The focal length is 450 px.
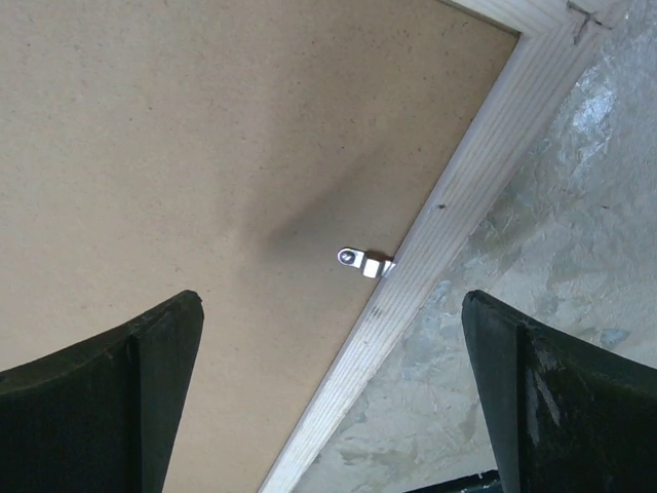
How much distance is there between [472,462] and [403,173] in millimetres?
175

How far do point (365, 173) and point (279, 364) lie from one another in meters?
0.110

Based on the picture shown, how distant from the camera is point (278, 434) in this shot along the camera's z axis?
256 mm

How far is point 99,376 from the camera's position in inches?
3.38

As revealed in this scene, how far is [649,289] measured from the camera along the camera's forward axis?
0.151 meters

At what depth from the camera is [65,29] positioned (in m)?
0.141

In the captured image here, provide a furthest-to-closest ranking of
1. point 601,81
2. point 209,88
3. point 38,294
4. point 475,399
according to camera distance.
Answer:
point 38,294 → point 475,399 → point 209,88 → point 601,81

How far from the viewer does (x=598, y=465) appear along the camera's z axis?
0.072m

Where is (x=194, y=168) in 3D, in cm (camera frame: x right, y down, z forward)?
(-4.8, -2.8, 16.0)

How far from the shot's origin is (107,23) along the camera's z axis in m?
0.137

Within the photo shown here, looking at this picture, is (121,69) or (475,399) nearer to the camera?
(121,69)

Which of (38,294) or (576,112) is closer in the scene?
(576,112)

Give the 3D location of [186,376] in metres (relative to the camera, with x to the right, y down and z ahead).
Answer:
(-0.043, 0.039, 0.135)

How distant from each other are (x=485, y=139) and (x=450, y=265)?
49mm

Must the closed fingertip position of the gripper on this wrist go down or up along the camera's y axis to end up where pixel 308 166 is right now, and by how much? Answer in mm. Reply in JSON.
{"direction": "up", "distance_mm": 44}

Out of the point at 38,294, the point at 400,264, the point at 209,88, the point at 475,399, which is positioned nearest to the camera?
the point at 209,88

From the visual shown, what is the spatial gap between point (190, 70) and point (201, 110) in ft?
0.041

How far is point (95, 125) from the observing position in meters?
0.159

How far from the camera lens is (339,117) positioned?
0.139m

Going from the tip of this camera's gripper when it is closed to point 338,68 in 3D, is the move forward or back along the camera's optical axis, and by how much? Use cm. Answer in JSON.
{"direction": "back", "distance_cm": 1.9}

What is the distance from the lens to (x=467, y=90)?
12.6 centimetres

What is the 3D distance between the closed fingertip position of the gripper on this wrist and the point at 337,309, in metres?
0.036

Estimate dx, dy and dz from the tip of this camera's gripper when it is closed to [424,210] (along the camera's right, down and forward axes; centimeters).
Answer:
(3.1, -3.0, 0.2)

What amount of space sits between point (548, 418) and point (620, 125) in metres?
0.085

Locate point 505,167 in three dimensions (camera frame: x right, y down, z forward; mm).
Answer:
(55, -24, 137)

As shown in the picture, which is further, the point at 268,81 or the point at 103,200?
the point at 103,200

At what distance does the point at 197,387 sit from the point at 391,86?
7.45 inches
